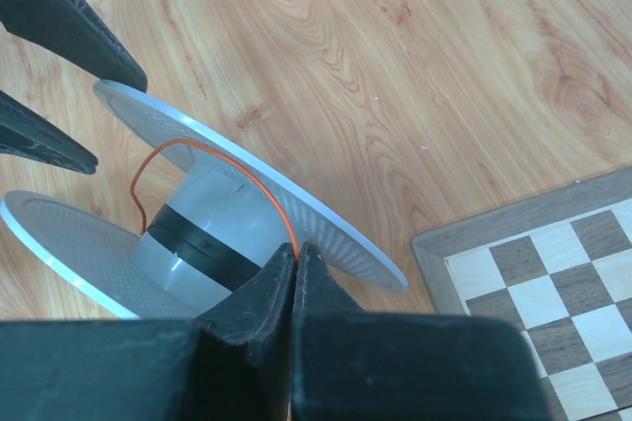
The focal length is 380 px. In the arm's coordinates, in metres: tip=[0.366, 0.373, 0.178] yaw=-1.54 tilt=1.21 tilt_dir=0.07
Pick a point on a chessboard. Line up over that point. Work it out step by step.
Chessboard: at (578, 276)
Spot straight below the gripper: (322, 296)
Gap right in the picture: about 0.180 m
Gap up in the picture: about 0.008 m
Picture right, in the arm's axes = (cos(yaw), sin(yaw)) = (cos(-1.54), sin(-1.54)) = (0.031, -1.000)
Picture up, in the arm's axes = (-sin(yaw), cos(yaw)) = (1.000, 0.031)
Move = gap right * picture right + gap up * picture up = 0.180 * (0.031, -1.000) + 0.008 * (1.000, 0.031) = (0.014, -0.180) m
Goal = tip + move = (0.366, 0.373) + (0.014, -0.180) = (0.380, 0.193) m
Length of the move = sqrt(0.014^2 + (-0.180)^2) = 0.181 m
Lined up to begin with (within 0.02 m)? 0.181 >= 0.02, so no
